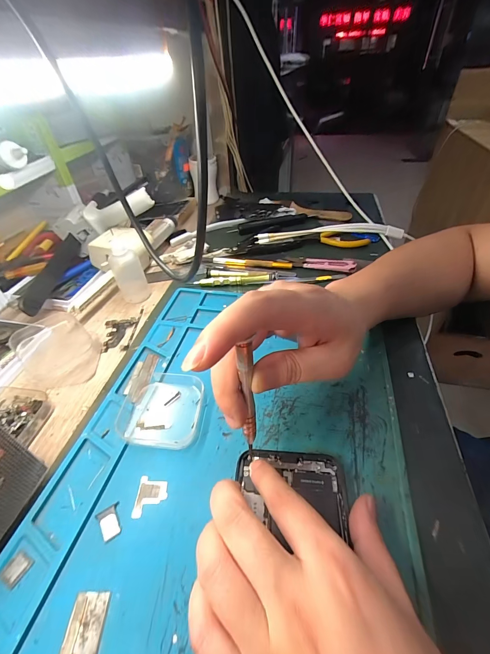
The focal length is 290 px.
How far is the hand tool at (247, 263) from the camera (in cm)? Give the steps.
Edge pixels: (212, 261), (292, 265)
Physical size across the view: about 11.6 cm
Size in the image = sqrt((292 - 212)^2 + (265 - 261)^2) = 80 px
Distance = focal length * physical size / size in the image = 290 * 11.6 / 80 = 42.0 cm
